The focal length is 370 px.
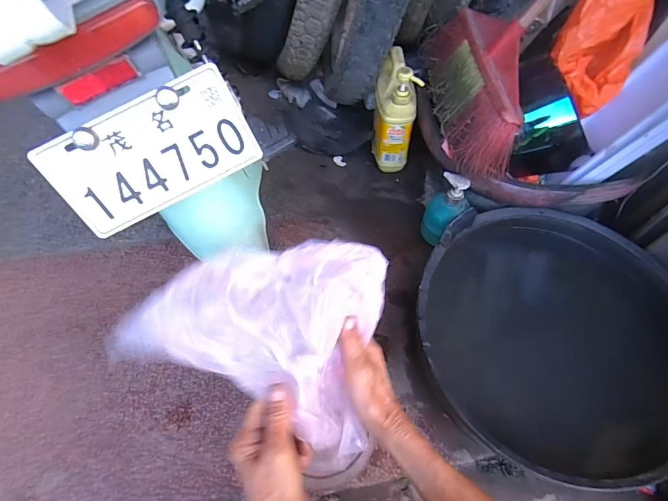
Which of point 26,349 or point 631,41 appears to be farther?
point 26,349

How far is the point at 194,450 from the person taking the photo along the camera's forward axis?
1.902 feet

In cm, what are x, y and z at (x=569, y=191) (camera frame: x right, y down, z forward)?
(40.5, -10.0, 62.8)

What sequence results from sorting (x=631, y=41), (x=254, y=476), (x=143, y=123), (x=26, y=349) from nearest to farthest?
(x=254, y=476) → (x=143, y=123) → (x=631, y=41) → (x=26, y=349)

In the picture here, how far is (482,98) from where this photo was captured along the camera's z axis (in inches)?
23.39

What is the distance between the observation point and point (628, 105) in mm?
624

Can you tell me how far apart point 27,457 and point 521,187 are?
36.10 inches

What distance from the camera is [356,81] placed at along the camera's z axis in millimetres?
764

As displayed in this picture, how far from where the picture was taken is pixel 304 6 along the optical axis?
2.358ft

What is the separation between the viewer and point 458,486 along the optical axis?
1.038ft

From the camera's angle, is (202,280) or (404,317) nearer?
(202,280)

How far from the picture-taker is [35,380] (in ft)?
2.136

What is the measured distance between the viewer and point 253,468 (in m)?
0.305

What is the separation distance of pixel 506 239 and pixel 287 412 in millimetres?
1043

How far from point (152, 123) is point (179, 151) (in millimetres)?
31

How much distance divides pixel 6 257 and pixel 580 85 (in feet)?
3.716

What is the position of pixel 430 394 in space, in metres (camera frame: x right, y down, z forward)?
(0.166, 0.248, 0.620)

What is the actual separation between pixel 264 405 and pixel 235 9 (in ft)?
2.358

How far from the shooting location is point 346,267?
0.357 metres

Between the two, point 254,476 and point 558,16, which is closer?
point 254,476

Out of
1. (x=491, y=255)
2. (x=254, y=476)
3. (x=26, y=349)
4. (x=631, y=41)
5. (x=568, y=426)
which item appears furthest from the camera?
(x=491, y=255)

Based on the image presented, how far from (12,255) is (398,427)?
87.2 centimetres

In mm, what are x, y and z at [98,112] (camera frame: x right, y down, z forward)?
(-208, -121, 339)
